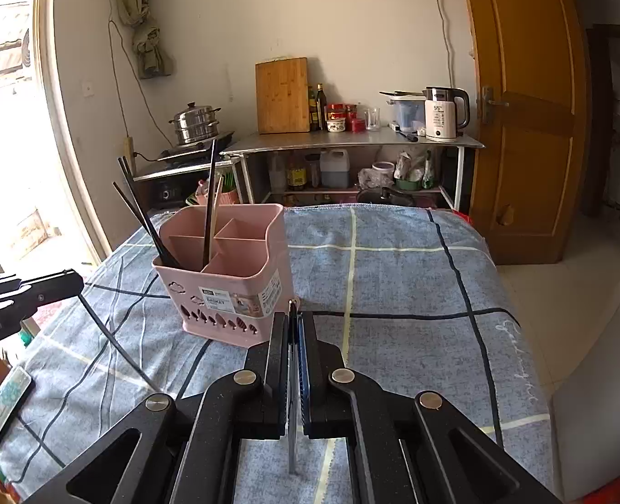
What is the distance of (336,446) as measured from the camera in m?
0.207

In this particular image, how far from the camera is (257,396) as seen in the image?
69 millimetres

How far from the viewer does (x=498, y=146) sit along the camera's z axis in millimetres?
1076

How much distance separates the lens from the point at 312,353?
0.280 feet

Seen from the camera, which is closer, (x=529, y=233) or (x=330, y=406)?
(x=330, y=406)

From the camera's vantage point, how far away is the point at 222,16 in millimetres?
1184

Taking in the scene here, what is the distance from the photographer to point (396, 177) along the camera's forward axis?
1456mm

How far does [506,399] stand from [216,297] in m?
0.327

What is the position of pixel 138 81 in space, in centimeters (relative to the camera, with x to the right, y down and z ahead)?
(-103.3, -105.7, 125.6)

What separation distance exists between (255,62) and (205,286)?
158.2 centimetres

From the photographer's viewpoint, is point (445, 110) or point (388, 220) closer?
point (388, 220)

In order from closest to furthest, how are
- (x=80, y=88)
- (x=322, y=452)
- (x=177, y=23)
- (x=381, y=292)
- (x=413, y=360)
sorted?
(x=322, y=452), (x=413, y=360), (x=381, y=292), (x=80, y=88), (x=177, y=23)

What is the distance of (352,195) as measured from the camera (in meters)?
1.535

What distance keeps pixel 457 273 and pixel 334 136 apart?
109.1 cm

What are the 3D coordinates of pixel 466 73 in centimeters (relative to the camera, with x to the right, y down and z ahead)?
(92.3, -101.0, 118.8)

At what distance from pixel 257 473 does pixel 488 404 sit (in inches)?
8.99

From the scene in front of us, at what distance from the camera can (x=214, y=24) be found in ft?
3.986
